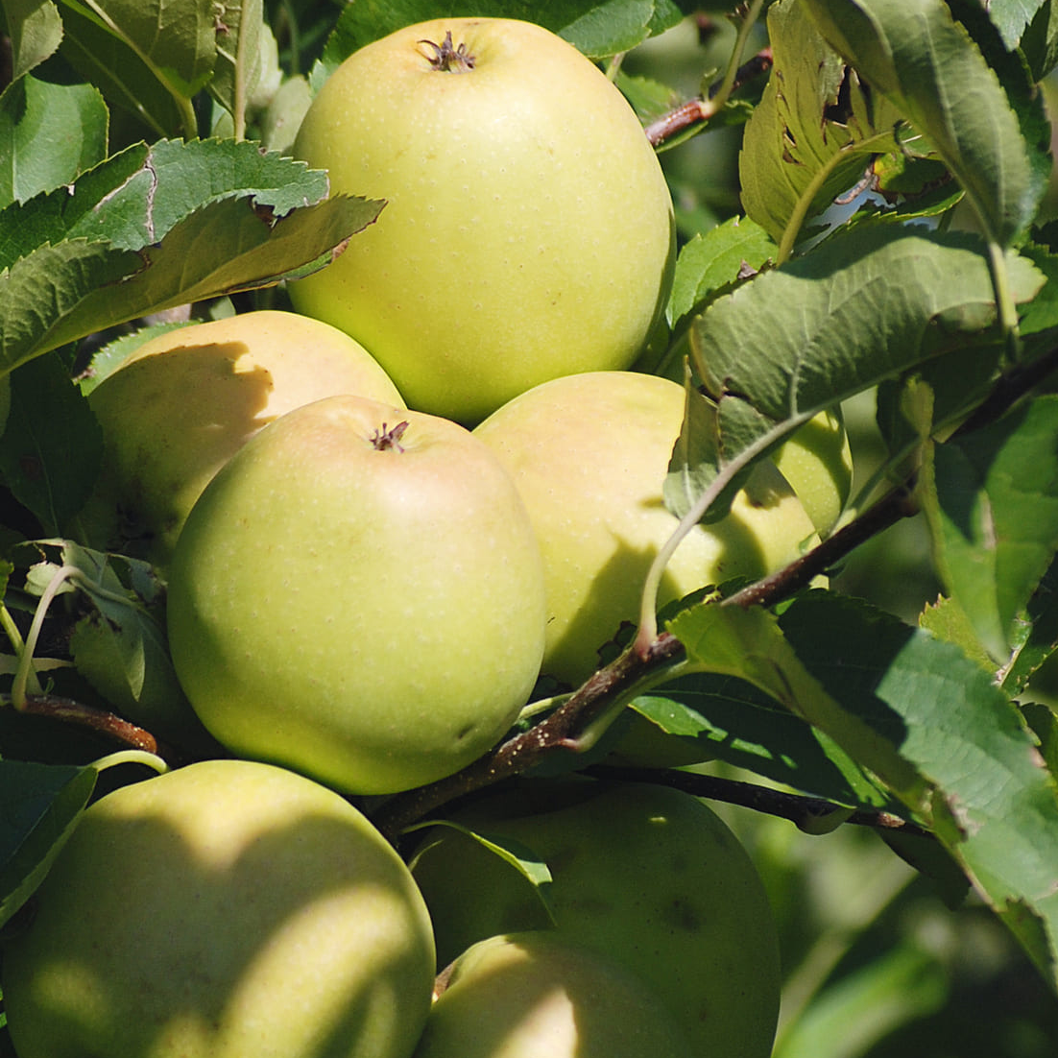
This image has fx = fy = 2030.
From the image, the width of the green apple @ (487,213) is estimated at eight centimetres.
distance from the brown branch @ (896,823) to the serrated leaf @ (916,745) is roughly nine centimetres
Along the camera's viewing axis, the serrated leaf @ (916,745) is thirty-four centimetres out.
